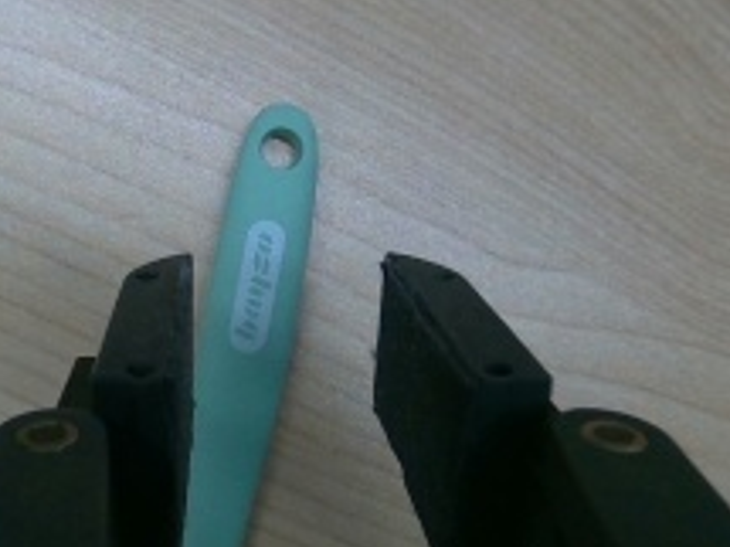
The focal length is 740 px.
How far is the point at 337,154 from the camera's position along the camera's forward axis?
14.7 centimetres

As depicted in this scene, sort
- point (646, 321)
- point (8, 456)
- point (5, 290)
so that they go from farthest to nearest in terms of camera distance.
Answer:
point (646, 321), point (5, 290), point (8, 456)

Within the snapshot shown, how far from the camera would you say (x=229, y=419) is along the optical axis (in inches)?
5.48

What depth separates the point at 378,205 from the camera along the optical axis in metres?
0.149

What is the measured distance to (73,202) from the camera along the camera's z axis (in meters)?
0.135

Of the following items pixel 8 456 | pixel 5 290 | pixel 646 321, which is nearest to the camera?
pixel 8 456

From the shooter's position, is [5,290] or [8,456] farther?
[5,290]

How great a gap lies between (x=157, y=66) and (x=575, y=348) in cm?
10.1

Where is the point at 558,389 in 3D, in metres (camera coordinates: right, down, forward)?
(0.038, 0.023, 0.159)

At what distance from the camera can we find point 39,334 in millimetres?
135

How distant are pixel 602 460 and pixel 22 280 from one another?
4.26 inches

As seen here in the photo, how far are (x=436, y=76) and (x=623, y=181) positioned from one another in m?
0.044

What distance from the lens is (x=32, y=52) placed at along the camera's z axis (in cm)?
13.3

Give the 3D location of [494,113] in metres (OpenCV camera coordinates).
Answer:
(0.025, -0.032, 0.154)

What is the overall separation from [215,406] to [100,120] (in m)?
0.059

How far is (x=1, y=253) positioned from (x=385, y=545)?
9.6cm

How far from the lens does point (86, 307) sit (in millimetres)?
137

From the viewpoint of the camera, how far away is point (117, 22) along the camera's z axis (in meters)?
0.136

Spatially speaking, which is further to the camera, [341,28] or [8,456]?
[341,28]

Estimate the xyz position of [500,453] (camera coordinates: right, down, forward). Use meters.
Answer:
(0.013, 0.018, 0.077)

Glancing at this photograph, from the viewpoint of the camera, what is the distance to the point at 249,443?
0.140 metres

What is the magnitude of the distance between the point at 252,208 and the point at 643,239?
80 millimetres
